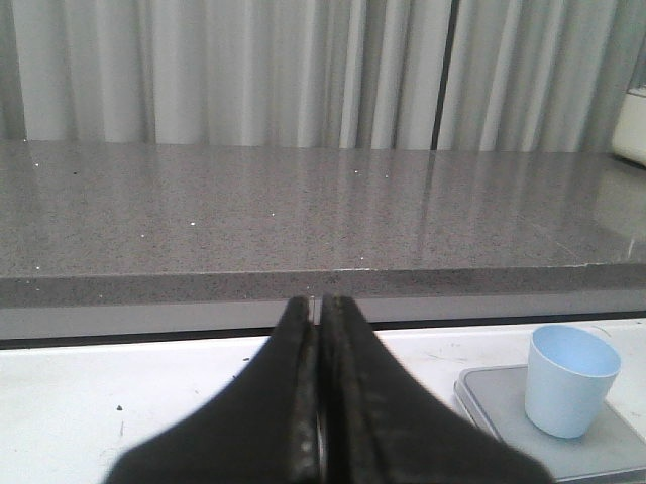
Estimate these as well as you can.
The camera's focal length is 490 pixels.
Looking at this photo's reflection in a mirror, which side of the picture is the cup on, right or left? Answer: left
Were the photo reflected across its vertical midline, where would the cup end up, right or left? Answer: left
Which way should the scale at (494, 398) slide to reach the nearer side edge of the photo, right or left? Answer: right
